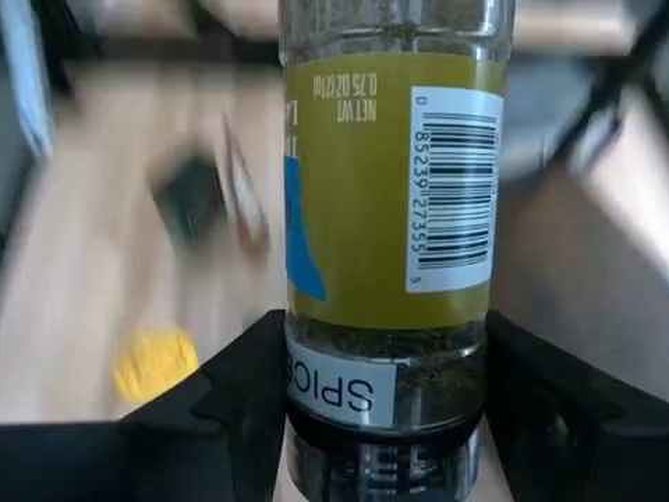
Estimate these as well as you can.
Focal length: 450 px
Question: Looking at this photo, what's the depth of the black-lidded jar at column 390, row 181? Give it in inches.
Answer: I'd estimate 2.8in.

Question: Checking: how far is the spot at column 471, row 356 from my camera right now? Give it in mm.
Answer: 83mm.

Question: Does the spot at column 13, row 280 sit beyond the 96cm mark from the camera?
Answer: No.

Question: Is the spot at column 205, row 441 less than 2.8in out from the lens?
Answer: Yes.

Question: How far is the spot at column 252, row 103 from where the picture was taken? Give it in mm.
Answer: Depth: 522mm.

